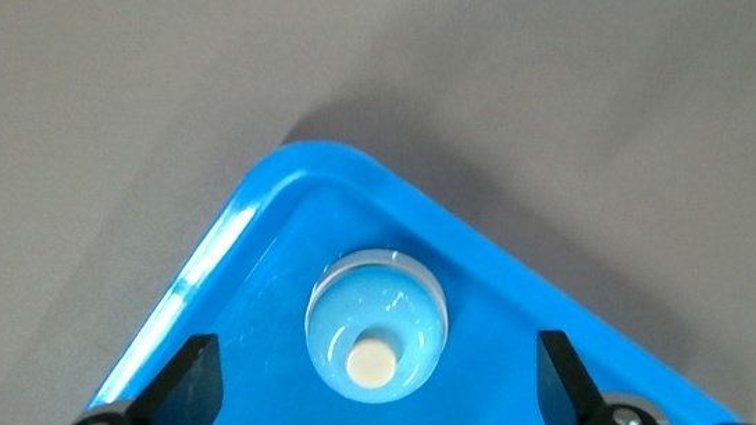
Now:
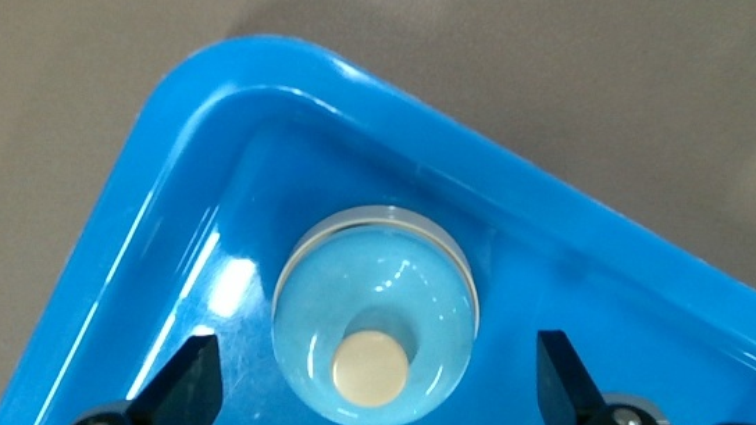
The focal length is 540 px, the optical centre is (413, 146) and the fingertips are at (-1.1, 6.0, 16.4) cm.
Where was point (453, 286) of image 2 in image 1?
[431, 313]
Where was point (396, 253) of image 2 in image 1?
[395, 287]
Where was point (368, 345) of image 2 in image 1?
[371, 348]
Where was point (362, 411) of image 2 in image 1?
[361, 390]
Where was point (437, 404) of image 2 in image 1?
[411, 391]
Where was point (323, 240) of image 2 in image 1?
[347, 273]
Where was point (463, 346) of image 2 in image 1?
[433, 355]
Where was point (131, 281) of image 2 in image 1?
[214, 287]
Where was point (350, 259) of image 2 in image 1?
[365, 288]
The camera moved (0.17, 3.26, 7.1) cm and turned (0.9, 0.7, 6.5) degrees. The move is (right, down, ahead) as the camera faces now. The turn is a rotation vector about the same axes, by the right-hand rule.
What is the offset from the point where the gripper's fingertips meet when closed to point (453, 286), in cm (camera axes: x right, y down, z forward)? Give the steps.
In image 1: (431, 313)
Lens distortion: small
With the camera's turn undone = (431, 313) rotated by (-0.9, -0.7, -6.5) degrees = (444, 319)
Disparity in y = 319 - 286 = 33 px
Pixels from centre = 319 - 146 = 173 px
Depth = (focal length * move down - pixels from centre * move ahead) / disparity = (540 * 3.26 - 173 * 7.1) / 33 = (1760.4 - 1228.3) / 33 = 532.1 / 33 = 16.1 cm
Right of the camera = (x - centre x) * depth / focal length = (453 - 413) * 16.1 / 540 = 1.2 cm
Down from the camera = (y - centre y) * depth / focal length = (286 - 146) * 16.1 / 540 = 4.2 cm
From the fingertips = (right, down, depth) - fingertips = (1.2, 4.2, 16.1) - (-1.1, 6.0, 16.4) = (2.3, -1.8, -0.3) cm
Would the fingertips close on that exact spot? maybe
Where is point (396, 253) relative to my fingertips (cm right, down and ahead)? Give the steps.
In image 1: (395, 287)
Lens distortion: small
With the camera's turn undone = (395, 287) rotated by (-0.9, -0.7, -6.5) degrees = (405, 298)
Disparity in y = 298 - 253 = 45 px
Pixels from centre = 298 - 146 = 152 px
Depth = (focal length * move down - pixels from centre * move ahead) / disparity = (540 * 3.26 - 152 * 7.1) / 45 = (1760.4 - 1079.2) / 45 = 681.2 / 45 = 15.1 cm
Right of the camera = (x - centre x) * depth / focal length = (396 - 413) * 15.1 / 540 = -0.5 cm
Down from the camera = (y - centre y) * depth / focal length = (253 - 146) * 15.1 / 540 = 3.0 cm
From the fingertips = (right, down, depth) - fingertips = (-0.5, 3.0, 15.1) - (-1.1, 6.0, 16.4) = (0.6, -3.0, -1.3) cm
Would the fingertips close on that exact spot? no
